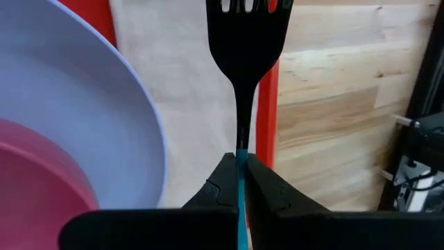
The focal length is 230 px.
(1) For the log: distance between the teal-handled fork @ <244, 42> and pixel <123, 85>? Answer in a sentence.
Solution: As the crow flies, the teal-handled fork @ <244, 42> to pixel <123, 85> is 0.115 m.
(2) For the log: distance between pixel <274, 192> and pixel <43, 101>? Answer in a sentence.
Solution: As the crow flies, pixel <274, 192> to pixel <43, 101> is 0.176 m.
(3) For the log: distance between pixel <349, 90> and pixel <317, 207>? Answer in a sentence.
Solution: As the crow flies, pixel <349, 90> to pixel <317, 207> is 0.287 m.
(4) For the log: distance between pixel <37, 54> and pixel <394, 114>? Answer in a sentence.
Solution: As the crow flies, pixel <37, 54> to pixel <394, 114> is 0.467 m.
